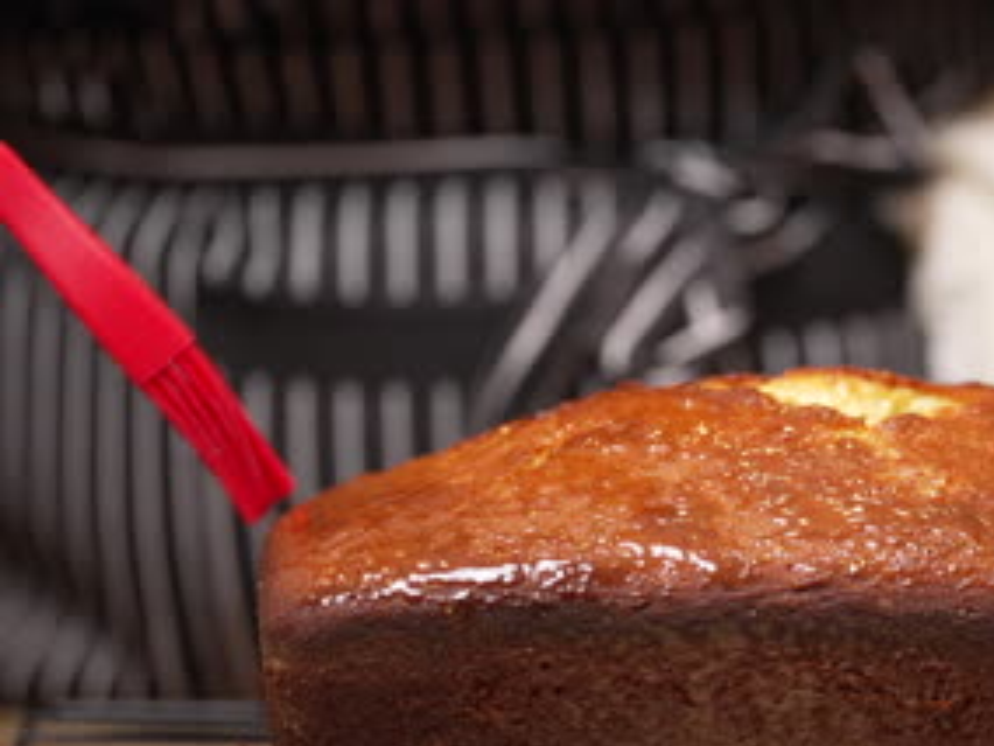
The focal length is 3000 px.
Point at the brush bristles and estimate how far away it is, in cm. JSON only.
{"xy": [222, 432], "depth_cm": 56.3}
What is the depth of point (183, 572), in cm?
79.3
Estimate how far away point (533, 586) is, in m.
0.531
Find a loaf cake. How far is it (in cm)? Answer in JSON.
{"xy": [852, 653], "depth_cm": 53.7}
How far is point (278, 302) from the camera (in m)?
0.773
